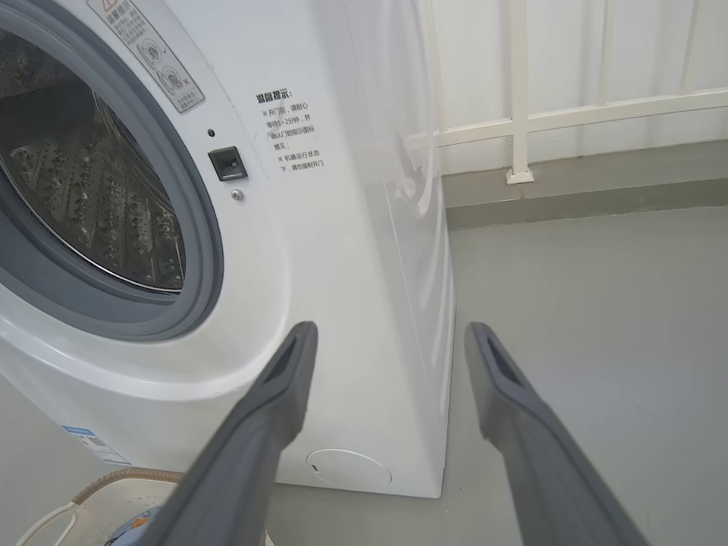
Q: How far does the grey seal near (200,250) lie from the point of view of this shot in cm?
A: 31cm.
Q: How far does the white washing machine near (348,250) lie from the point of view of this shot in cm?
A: 25cm.
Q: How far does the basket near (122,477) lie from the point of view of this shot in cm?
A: 45cm.
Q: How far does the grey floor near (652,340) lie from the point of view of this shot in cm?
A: 58cm.
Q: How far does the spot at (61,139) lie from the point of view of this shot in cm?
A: 53cm.
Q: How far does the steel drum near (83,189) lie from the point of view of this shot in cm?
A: 56cm.
